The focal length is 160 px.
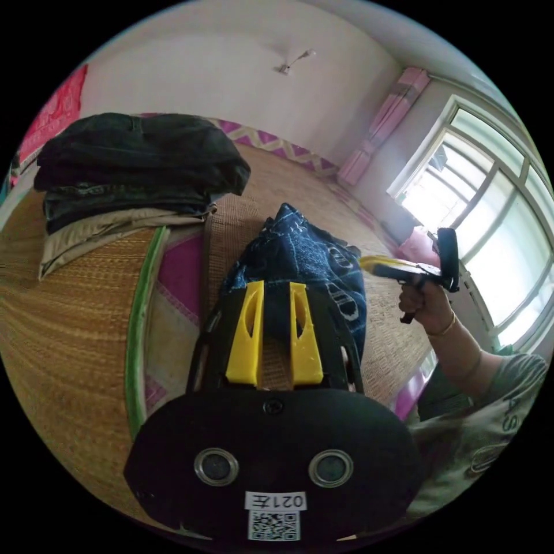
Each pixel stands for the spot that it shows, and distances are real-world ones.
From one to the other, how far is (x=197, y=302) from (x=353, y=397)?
10.79 inches

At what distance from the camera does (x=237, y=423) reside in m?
0.04

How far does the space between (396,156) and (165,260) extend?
7.708 feet

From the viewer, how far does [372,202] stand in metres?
1.62

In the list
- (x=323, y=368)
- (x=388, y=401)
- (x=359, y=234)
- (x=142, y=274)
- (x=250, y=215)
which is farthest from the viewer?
(x=359, y=234)

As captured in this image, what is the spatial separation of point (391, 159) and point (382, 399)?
2.28 metres

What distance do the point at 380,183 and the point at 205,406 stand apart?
2.27 m

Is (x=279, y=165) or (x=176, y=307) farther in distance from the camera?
(x=279, y=165)

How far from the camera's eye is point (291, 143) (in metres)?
1.53

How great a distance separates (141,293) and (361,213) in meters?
1.56

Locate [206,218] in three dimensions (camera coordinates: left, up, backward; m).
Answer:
(0.183, 0.159, -0.361)

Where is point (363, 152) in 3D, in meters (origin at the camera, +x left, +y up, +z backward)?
(-1.017, 1.595, -1.458)

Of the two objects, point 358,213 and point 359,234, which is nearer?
point 359,234

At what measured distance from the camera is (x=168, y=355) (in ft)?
0.63

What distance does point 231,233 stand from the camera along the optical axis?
1.236 feet

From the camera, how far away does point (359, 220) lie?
1.06 metres

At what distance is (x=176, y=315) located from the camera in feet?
0.76

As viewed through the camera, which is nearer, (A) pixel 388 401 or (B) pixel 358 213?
(A) pixel 388 401

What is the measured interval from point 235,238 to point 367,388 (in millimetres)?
451

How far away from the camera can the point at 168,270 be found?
26.8cm

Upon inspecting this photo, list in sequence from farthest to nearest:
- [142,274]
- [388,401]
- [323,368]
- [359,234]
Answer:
[359,234]
[388,401]
[142,274]
[323,368]

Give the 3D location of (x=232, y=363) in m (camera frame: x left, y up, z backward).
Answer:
(0.022, -0.036, -0.066)

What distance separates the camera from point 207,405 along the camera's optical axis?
4.5cm
